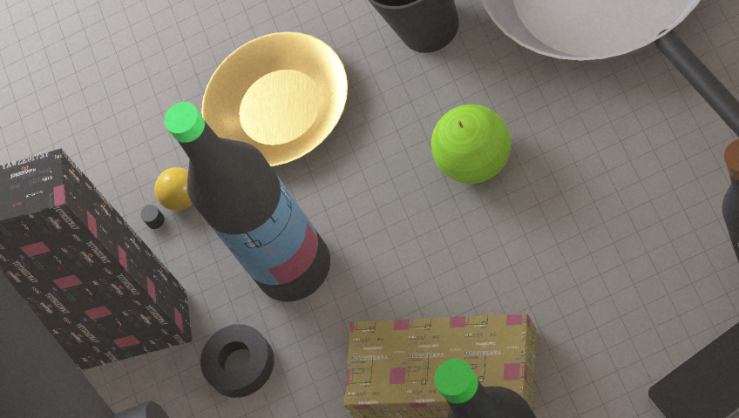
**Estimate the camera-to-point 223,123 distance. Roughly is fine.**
The distance from the camera to point 223,123 is 7 feet.

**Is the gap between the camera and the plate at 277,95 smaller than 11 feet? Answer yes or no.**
yes

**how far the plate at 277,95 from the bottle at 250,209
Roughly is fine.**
Between the plate at 277,95 and the bottle at 250,209, the distance is 1 foot.

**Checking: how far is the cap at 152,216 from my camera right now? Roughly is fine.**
Measured from the camera, the cap at 152,216 is 7 feet away.

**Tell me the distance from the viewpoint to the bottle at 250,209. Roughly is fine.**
The bottle at 250,209 sits 6 feet from the camera.

